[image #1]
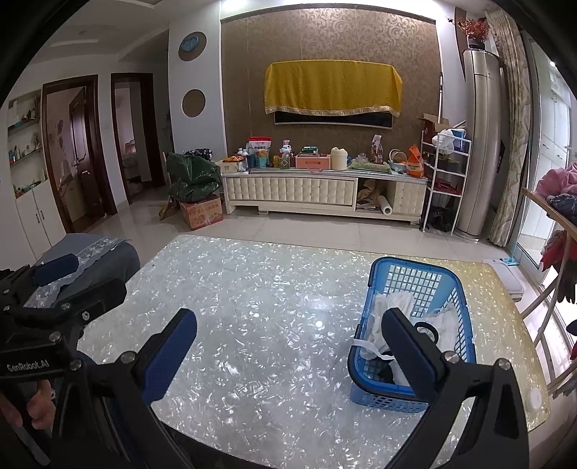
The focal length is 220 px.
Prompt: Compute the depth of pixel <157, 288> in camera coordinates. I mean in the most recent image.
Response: 0.505 metres

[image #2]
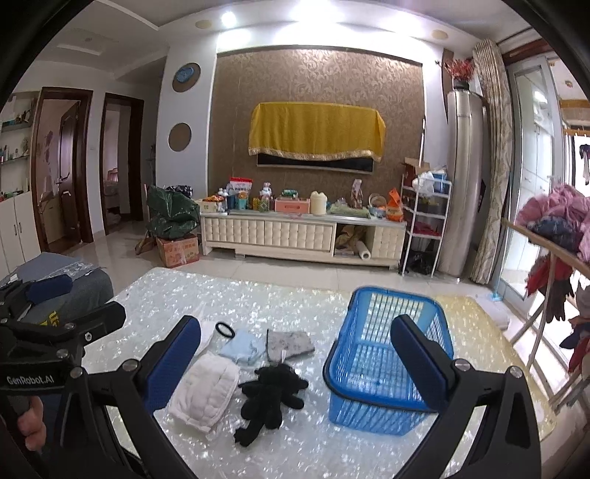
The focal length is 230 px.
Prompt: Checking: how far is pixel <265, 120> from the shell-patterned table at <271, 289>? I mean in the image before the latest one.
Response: 1.748 metres

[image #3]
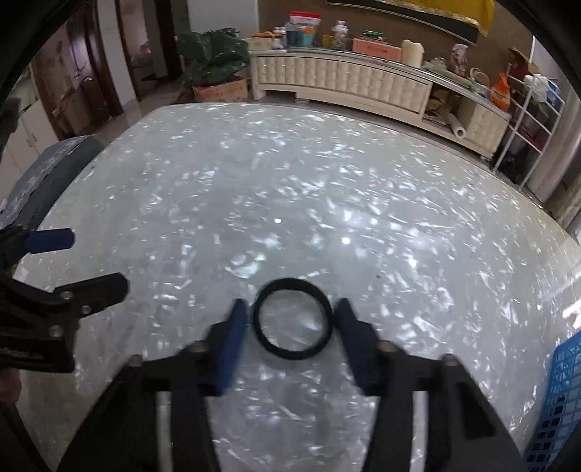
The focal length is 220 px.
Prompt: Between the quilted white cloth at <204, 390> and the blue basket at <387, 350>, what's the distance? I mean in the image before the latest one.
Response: 0.356 metres

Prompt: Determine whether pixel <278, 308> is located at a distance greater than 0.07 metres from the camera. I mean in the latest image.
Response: yes

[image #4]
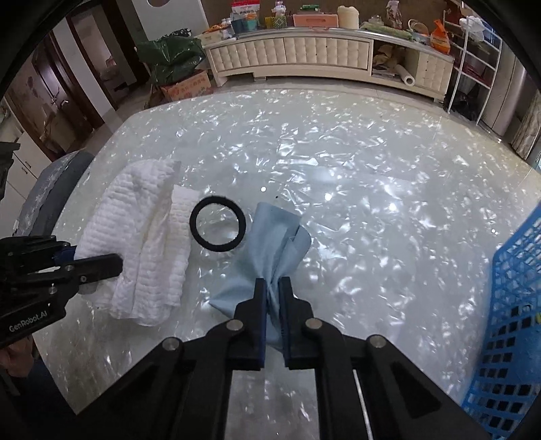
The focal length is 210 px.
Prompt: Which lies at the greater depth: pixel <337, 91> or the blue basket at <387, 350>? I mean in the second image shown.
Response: pixel <337, 91>

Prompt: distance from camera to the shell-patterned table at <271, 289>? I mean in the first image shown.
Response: 0.508 metres

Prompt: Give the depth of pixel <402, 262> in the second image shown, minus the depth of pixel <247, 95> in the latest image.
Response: 1.441 metres

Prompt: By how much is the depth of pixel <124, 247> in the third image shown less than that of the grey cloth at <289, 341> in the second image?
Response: 0.296 metres

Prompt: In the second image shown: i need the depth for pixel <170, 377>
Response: 0.071 metres

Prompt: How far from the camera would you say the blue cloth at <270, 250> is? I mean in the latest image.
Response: 0.117 metres

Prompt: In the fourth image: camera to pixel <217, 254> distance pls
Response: 0.158 metres

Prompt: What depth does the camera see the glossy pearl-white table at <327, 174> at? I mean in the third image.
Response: 0.187 metres

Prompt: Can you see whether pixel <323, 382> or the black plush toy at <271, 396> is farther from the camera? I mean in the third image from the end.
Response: pixel <323, 382>

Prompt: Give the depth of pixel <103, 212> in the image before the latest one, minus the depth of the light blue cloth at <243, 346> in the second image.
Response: -0.249 metres

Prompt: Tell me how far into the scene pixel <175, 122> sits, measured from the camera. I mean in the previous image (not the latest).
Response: 0.271 metres

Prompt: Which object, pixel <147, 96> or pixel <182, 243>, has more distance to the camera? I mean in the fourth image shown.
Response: pixel <147, 96>

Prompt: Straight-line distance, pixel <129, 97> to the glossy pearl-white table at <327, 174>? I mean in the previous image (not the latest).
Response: 3.000 metres

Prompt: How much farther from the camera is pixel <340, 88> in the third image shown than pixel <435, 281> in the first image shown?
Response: 0.712 metres

